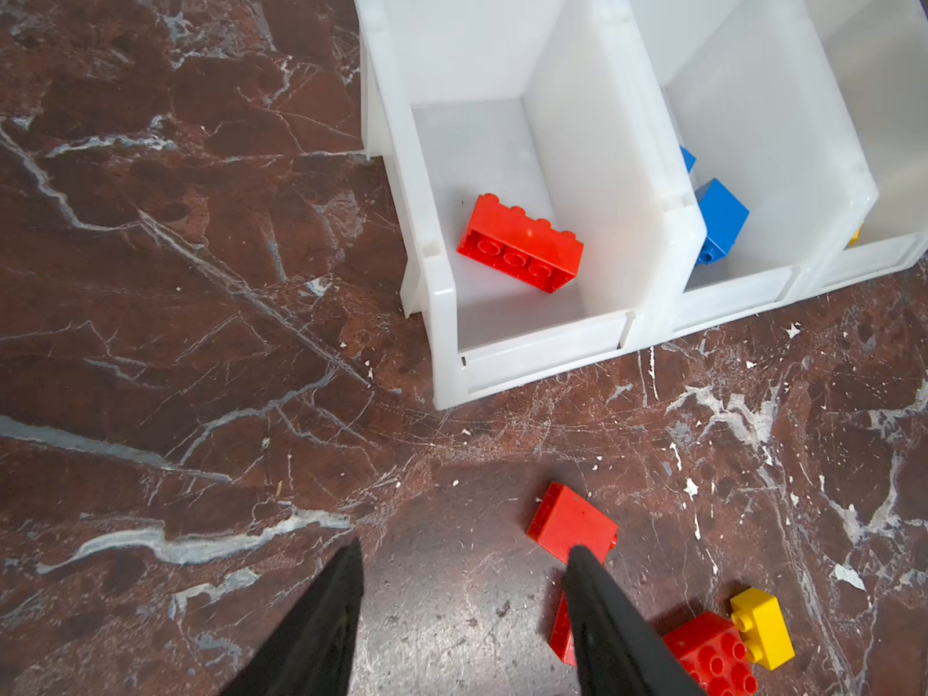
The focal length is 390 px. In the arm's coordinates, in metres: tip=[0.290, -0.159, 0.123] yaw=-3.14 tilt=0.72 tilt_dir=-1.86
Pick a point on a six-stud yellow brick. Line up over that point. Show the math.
Six-stud yellow brick: at (757, 617)
Where the gripper would land: (406, 500)
Offset right in the picture ≈ 0.202 m
Offset up in the picture ≈ -0.066 m
Picture right, in the arm's axes = (cos(yaw), sin(yaw)) = (cos(-3.14), sin(-3.14)) = (-1.000, -0.002)
Picture up, in the arm's axes = (-sin(yaw), cos(yaw)) = (0.002, -1.000)
Move = offset right × picture right + offset up × picture up = 0.202 × (-1.000, -0.002) + (-0.066) × (0.002, -1.000) = (-0.202, 0.066) m
Target = tip + move = (0.290, -0.159) + (-0.202, 0.066) = (0.088, -0.093) m
Distance to move = √((-0.202)² + 0.066²) = 0.213 m
Lined up before moving (within 0.02 m)? 0.213 ≥ 0.02, so no
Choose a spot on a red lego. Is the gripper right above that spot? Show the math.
Red lego: at (518, 245)
Where the gripper would land: (406, 500)
Offset right in the picture ≈ 0.051 m
Offset up in the picture ≈ 0.122 m
Picture right, in the arm's axes = (cos(yaw), sin(yaw)) = (cos(-3.14), sin(-3.14)) = (-1.000, -0.002)
Picture up, in the arm's axes = (-sin(yaw), cos(yaw)) = (0.002, -1.000)
Move = offset right × picture right + offset up × picture up = 0.051 × (-1.000, -0.002) + 0.122 × (0.002, -1.000) = (-0.051, -0.122) m
Target = tip + move = (0.290, -0.159) + (-0.051, -0.122) = (0.239, -0.281) m
Distance to move = √((-0.051)² + (-0.122)²) = 0.132 m
Lined up (within 0.02 m)? 0.132 ≥ 0.02, so no
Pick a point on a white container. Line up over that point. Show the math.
White container: at (514, 105)
Where the gripper would land: (406, 500)
Offset right in the picture ≈ 0.063 m
Offset up in the picture ≈ 0.229 m
Picture right, in the arm's axes = (cos(yaw), sin(yaw)) = (cos(-3.14), sin(-3.14)) = (-1.000, -0.002)
Picture up, in the arm's axes = (-sin(yaw), cos(yaw)) = (0.002, -1.000)
Move = offset right × picture right + offset up × picture up = 0.063 × (-1.000, -0.002) + 0.229 × (0.002, -1.000) = (-0.063, -0.229) m
Target = tip + move = (0.290, -0.159) + (-0.063, -0.229) = (0.227, -0.388) m
Distance to move = √((-0.063)² + (-0.229)²) = 0.238 m
Lined up before moving (within 0.02 m)? 0.238 ≥ 0.02, so no
